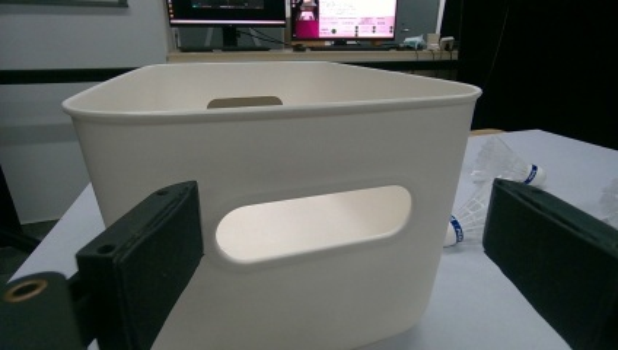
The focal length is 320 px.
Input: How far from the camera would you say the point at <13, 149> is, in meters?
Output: around 1.193 meters
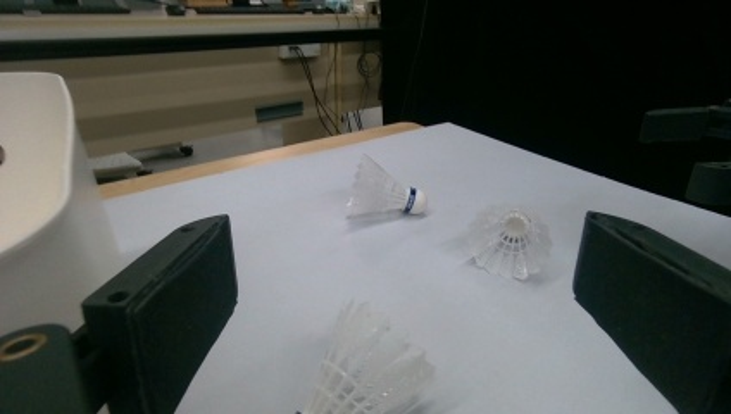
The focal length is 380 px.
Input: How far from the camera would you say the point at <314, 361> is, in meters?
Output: around 0.230 meters
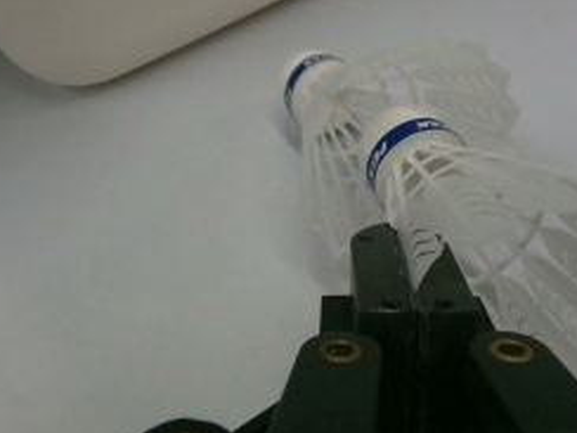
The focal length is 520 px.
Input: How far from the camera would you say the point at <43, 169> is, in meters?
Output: around 0.200 meters
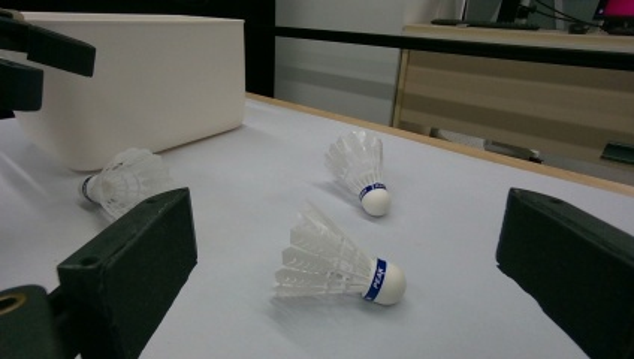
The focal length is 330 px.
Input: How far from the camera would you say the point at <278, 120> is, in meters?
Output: around 0.534 meters
